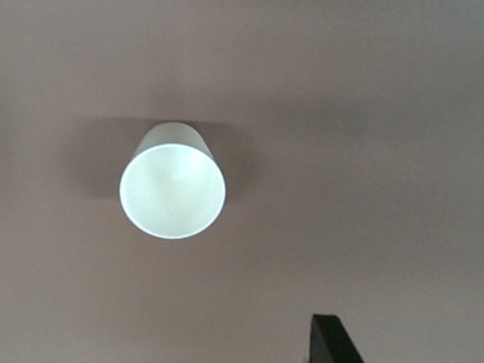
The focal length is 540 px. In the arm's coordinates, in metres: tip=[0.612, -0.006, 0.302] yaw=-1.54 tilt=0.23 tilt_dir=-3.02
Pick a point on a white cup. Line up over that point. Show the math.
White cup: pixel (171, 180)
Going straight down, the gripper lands at: (165, 103)
Error right in the picture ≈ 0.005 m
Error up in the picture ≈ -0.040 m
Picture right, in the arm's axes = (cos(yaw), sin(yaw)) = (cos(-1.54), sin(-1.54)) = (0.031, -1.000)
Picture up, in the arm's axes = (-sin(yaw), cos(yaw)) = (1.000, 0.031)
Move = error right × picture right + error up × picture up = 0.005 × (0.031, -1.000) + (-0.040) × (1.000, 0.031) = (-0.040, -0.006) m
Target = tip + move = (0.612, -0.006) + (-0.040, -0.006) = (0.572, -0.012) m
Distance to move = √((-0.040)² + (-0.006)²) = 0.040 m
Lined up before the move (within 0.02 m)? 0.040 ≥ 0.02, so no
